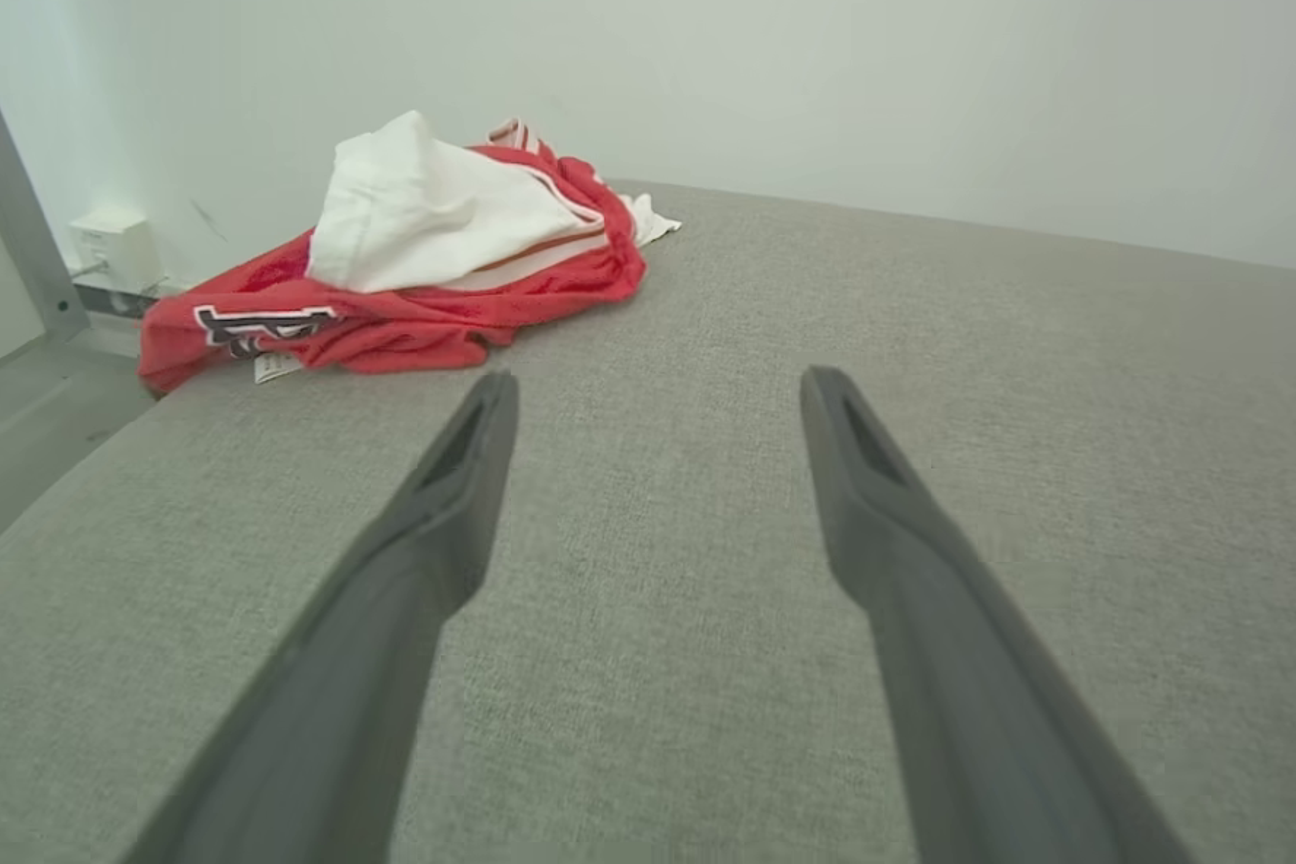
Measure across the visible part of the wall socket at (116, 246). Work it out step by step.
Physical size ≈ 10.1 cm
Edges: (111, 210), (123, 291)
Size in pixels = √((123 − 111)² + (291 − 210)²) = 82 px
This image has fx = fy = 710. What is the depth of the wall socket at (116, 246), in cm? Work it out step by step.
Depth = focal length × physical size ÷ size in pixels = 710 × 10.1 ÷ 82 = 87.5 cm
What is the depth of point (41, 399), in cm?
81.7
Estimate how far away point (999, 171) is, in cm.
62.8
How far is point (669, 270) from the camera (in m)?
0.386
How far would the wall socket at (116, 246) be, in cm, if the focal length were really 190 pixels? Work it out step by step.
Depth = focal length × physical size ÷ size in pixels = 190 × 10.1 ÷ 82 = 23.4 cm
